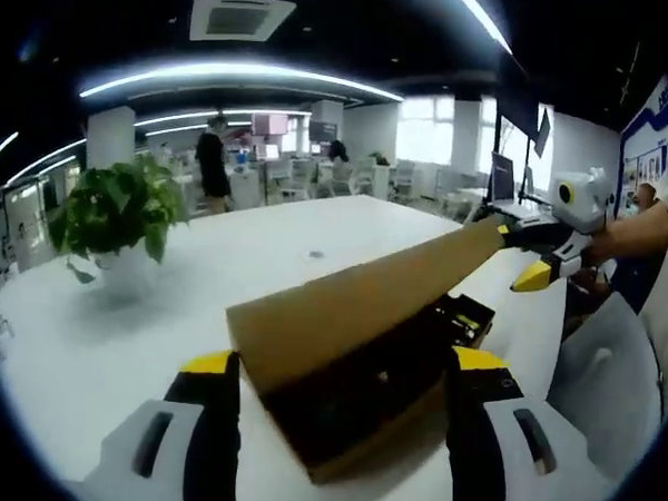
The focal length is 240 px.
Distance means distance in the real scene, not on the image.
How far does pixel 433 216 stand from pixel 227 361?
1088 mm

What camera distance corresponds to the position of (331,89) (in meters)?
4.929

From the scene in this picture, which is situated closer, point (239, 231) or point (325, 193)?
point (239, 231)

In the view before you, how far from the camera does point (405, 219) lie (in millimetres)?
953

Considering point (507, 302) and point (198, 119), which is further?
point (198, 119)

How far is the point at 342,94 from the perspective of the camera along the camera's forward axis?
204.98 inches

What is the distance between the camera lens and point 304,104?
5851 mm

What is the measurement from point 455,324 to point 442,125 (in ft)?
18.360

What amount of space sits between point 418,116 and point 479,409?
6108 mm

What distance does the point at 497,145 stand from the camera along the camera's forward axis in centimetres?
87.7

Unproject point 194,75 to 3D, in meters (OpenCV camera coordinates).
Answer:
(-2.687, -3.277, 2.904)

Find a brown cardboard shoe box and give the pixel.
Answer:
[370, 434]

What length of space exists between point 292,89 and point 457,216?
4875 mm

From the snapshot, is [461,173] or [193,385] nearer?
[193,385]

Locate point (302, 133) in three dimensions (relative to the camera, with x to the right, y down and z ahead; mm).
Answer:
(-888, -3189, 5810)

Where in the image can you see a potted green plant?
(111, 212)

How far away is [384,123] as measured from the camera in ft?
17.997

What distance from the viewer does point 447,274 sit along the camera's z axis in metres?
0.146

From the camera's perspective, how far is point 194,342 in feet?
1.014

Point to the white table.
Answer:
(256, 251)
